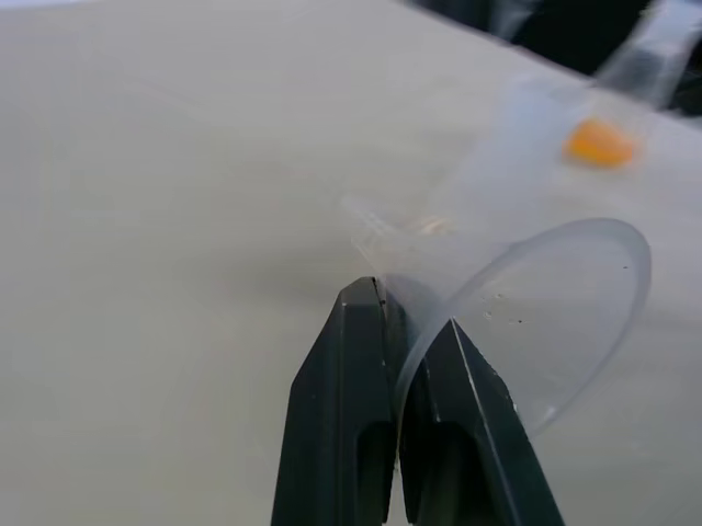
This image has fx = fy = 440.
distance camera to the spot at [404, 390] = 6.4 cm.
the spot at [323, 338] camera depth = 7.1 cm.
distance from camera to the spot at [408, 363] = 6.6 cm.
